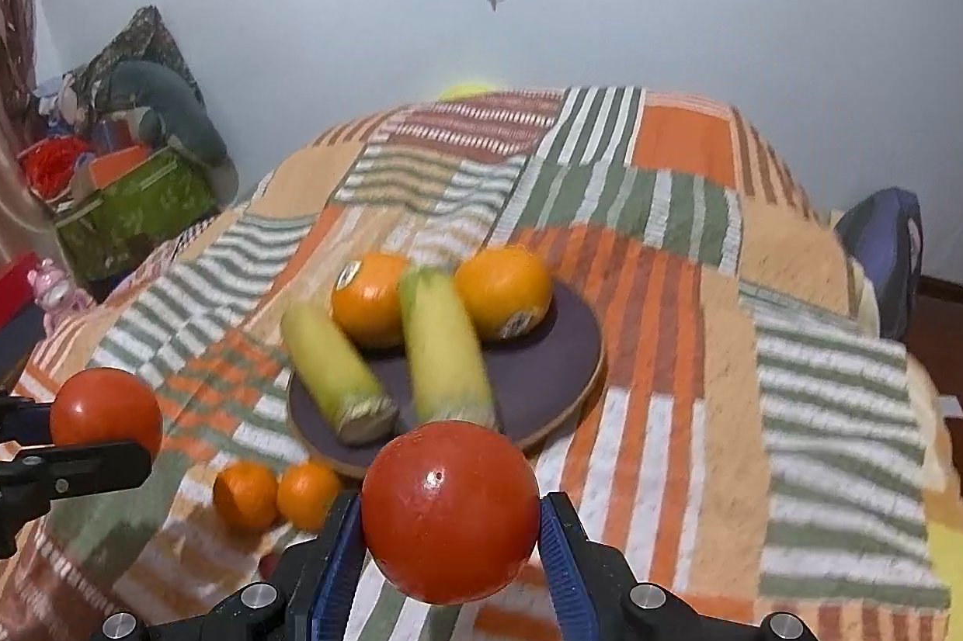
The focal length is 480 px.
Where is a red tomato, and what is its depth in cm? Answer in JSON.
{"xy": [451, 493], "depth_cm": 10.0}
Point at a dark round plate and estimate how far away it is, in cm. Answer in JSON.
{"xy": [541, 374], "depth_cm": 26.4}
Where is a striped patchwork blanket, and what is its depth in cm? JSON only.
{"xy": [762, 451], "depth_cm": 19.9}
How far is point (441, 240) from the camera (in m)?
0.389
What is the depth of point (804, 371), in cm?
23.2
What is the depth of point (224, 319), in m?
0.396
